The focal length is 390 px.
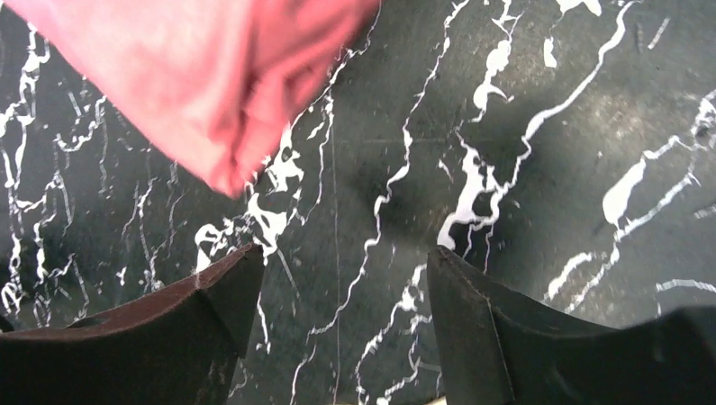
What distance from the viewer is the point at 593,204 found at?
161 millimetres

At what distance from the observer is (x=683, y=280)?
153 millimetres

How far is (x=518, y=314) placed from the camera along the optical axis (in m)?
0.078

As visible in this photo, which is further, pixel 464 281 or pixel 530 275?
pixel 530 275

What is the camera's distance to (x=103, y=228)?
292 mm

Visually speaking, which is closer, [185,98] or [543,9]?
[543,9]

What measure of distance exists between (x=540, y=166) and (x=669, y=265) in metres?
0.064

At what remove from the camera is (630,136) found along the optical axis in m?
0.150

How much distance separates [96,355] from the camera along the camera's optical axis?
0.055 metres

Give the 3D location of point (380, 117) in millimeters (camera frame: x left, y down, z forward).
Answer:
(-11, -41, 189)

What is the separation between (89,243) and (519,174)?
31.3 centimetres

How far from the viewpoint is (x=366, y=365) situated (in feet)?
0.735

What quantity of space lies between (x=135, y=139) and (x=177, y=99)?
0.097 meters

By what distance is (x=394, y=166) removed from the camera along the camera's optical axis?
0.192m

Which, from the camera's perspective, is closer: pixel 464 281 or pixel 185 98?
pixel 464 281

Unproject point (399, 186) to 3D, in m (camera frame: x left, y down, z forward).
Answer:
(-0.020, -0.008, 0.193)

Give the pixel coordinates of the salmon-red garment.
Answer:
(214, 85)

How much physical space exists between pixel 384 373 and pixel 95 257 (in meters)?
0.242
